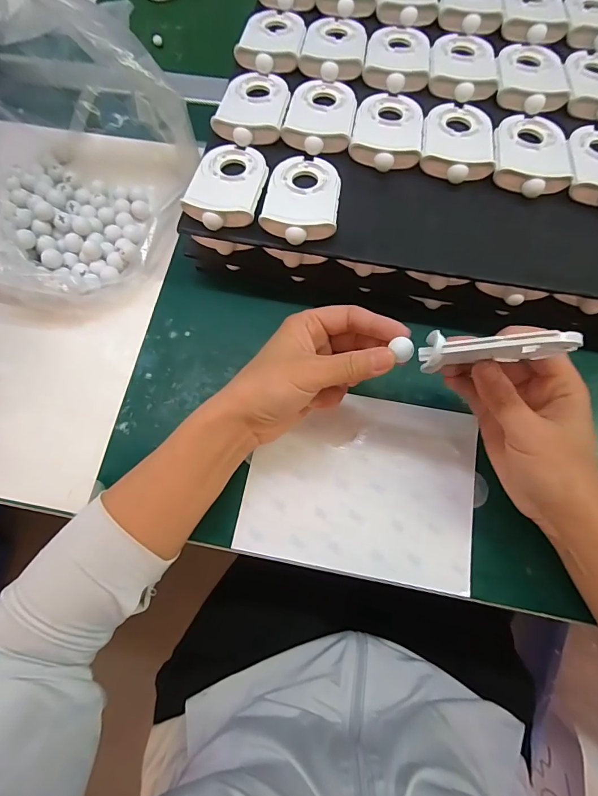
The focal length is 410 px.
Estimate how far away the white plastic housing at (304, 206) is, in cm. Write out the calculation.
Edges: (299, 156), (299, 245)
Actual span ≈ 7.1 cm
Span in pixels = 245 - 156 = 89 px
Depth = focal length × actual span / span in pixels = 410 × 7.1 / 89 = 32.7 cm
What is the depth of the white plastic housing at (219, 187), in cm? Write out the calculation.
Edges: (250, 147), (209, 229)
Actual span ≈ 7.5 cm
Span in pixels = √((250 - 209)² + (229 - 147)²) = 92 px
Depth = focal length × actual span / span in pixels = 410 × 7.5 / 92 = 33.4 cm
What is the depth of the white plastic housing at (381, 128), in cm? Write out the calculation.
Edges: (384, 93), (384, 172)
Actual span ≈ 6.7 cm
Span in pixels = 172 - 93 = 79 px
Depth = focal length × actual span / span in pixels = 410 × 6.7 / 79 = 34.8 cm
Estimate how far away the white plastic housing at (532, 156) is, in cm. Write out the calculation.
Edges: (534, 116), (534, 198)
Actual span ≈ 6.7 cm
Span in pixels = 198 - 116 = 82 px
Depth = focal length × actual span / span in pixels = 410 × 6.7 / 82 = 33.5 cm
